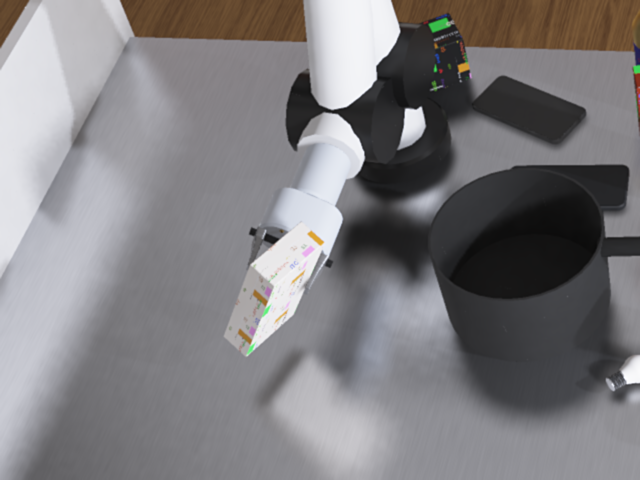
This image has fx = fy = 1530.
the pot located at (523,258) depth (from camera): 6.0 feet.
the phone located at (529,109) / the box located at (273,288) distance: 1.8 feet.
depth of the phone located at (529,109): 6.6 feet.
